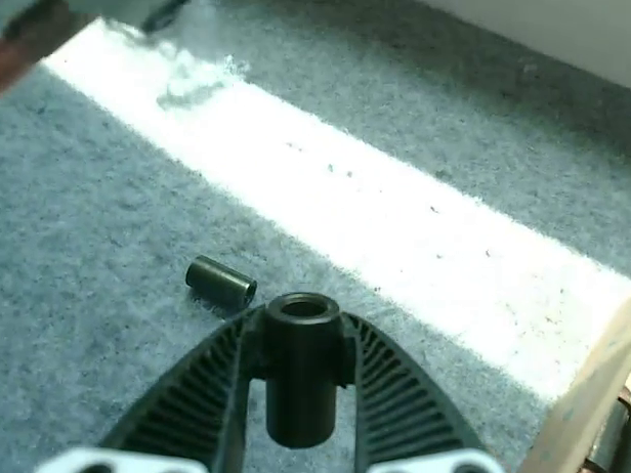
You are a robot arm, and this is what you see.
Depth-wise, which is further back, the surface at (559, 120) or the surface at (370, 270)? the surface at (559, 120)
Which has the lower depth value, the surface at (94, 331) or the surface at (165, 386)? the surface at (165, 386)
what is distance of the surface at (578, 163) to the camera 32.1 cm
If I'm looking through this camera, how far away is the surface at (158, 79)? 34.4 cm
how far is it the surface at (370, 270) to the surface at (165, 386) 18.5 cm
